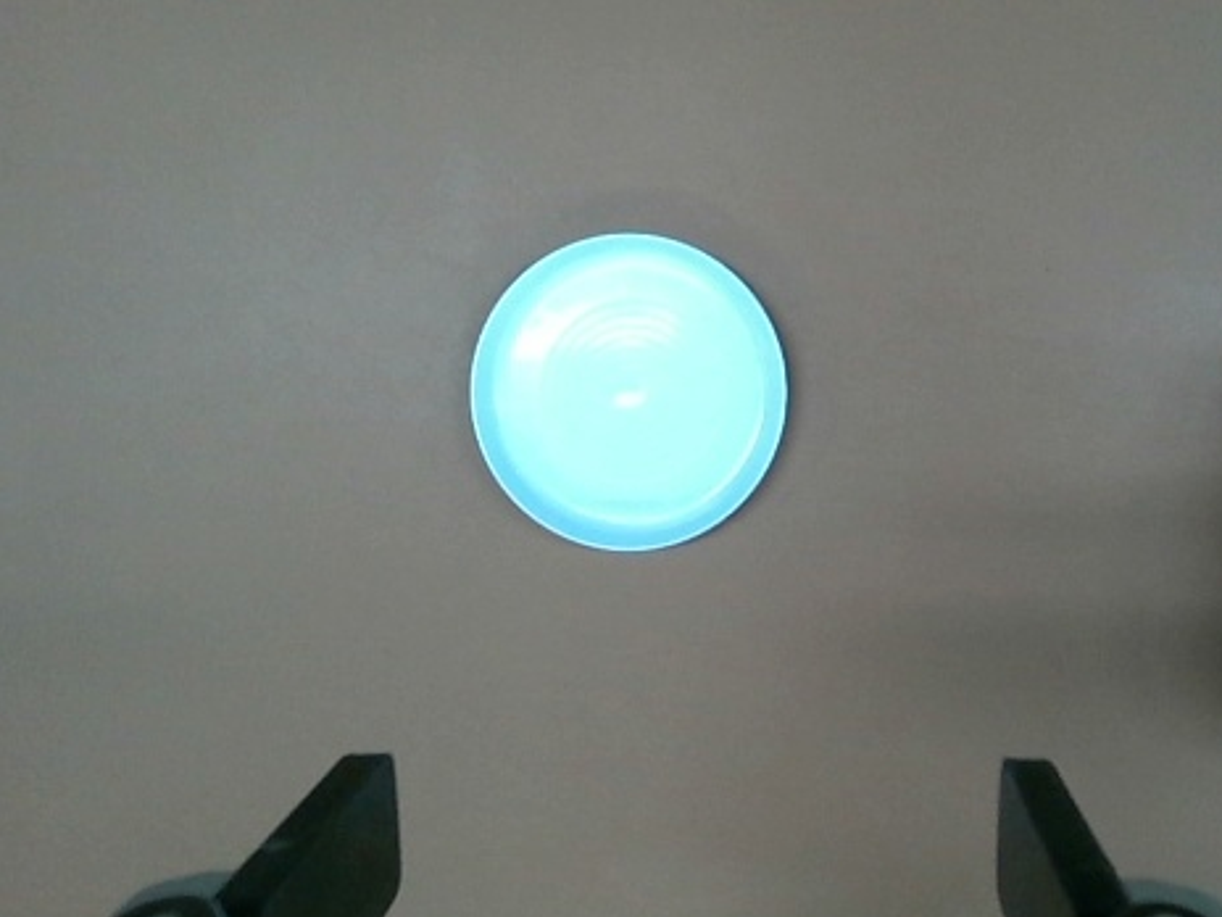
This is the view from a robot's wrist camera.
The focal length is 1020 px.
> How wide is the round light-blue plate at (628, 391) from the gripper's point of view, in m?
0.190 m
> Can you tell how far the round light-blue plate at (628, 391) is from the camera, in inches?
24.1 in
